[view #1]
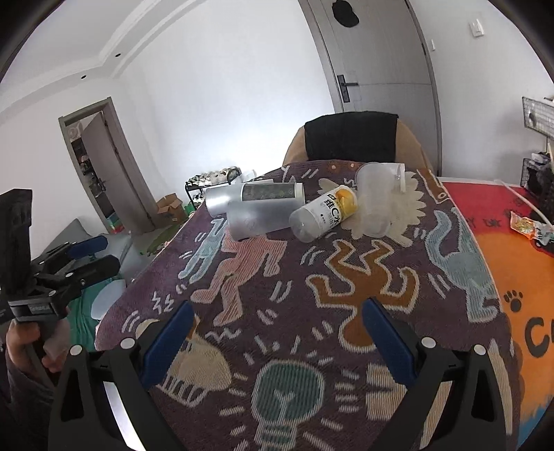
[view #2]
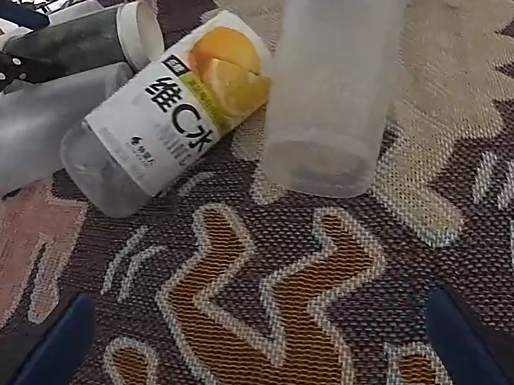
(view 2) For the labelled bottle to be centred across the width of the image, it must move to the right.
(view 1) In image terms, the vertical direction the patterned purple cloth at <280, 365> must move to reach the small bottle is up.
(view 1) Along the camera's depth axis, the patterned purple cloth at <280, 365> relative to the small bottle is closer.
